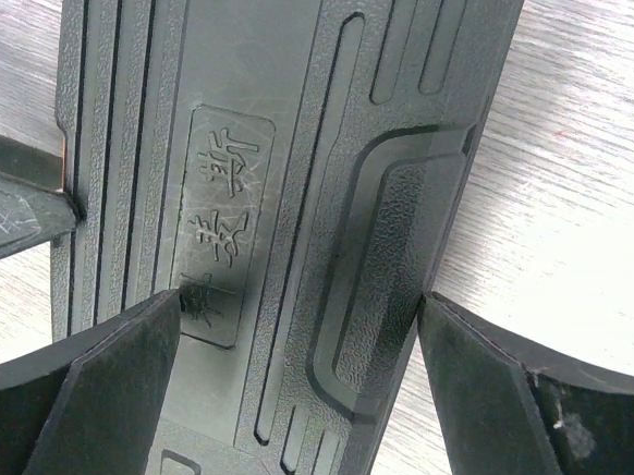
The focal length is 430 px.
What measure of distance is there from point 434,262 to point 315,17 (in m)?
0.078

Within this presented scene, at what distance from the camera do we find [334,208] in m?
0.125

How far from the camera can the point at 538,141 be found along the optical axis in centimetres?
16.9

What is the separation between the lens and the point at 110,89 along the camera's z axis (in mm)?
137

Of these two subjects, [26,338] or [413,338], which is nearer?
[413,338]

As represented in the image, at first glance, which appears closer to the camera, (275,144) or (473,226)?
(275,144)

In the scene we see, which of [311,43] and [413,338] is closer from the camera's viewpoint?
[311,43]

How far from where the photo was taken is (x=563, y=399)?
6.6cm

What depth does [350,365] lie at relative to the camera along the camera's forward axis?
0.439 feet

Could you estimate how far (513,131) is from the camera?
17.0 cm

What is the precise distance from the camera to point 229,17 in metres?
0.123

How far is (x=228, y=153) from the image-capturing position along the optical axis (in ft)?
0.430

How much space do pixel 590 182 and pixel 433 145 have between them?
9.1 cm

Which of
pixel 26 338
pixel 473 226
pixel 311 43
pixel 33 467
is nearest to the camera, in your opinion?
pixel 33 467

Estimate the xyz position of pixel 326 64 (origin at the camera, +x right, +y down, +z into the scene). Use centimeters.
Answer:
(0.2, -4.7, 11.8)

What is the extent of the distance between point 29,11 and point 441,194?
0.753ft

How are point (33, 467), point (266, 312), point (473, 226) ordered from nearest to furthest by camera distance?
point (33, 467) → point (266, 312) → point (473, 226)

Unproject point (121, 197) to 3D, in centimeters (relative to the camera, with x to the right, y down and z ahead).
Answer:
(-6.7, -1.4, 14.5)

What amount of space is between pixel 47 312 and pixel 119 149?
172mm

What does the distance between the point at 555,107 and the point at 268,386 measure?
0.485 feet

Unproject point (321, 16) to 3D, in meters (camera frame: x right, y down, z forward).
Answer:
(0.001, -0.059, 0.116)

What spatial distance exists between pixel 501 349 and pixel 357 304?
0.046m

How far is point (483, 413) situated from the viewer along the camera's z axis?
0.095m
